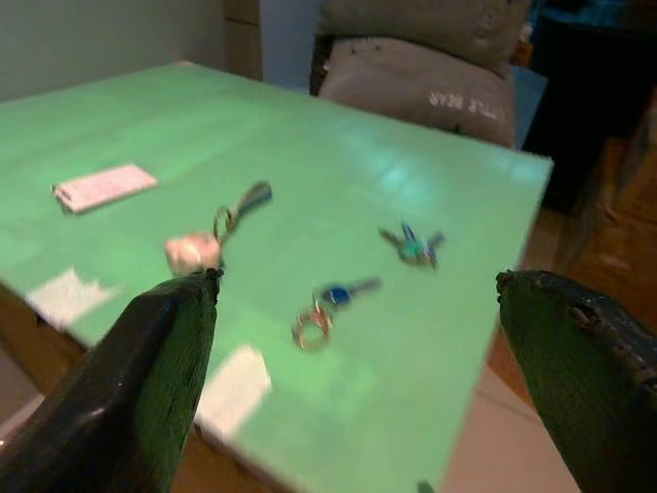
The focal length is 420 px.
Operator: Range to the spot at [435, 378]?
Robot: about 23.8cm
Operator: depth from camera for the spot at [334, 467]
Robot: about 19.7cm
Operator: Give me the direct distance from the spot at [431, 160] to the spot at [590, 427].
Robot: about 42.3cm
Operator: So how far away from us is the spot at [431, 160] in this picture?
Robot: about 46.9cm
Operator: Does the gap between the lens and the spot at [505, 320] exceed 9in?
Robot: no
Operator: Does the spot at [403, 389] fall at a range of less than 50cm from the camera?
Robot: yes
